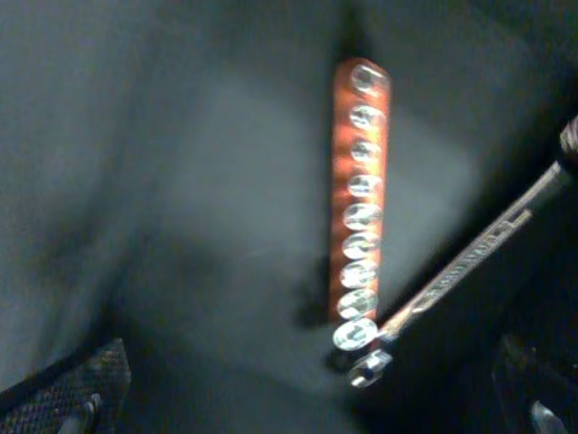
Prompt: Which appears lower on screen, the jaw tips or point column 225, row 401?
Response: Point column 225, row 401

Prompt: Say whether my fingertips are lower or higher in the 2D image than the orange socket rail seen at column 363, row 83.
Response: Lower

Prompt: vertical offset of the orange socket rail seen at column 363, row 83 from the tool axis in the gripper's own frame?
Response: Up by 5.3 centimetres

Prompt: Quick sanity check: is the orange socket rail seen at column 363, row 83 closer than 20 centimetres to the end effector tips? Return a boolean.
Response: True

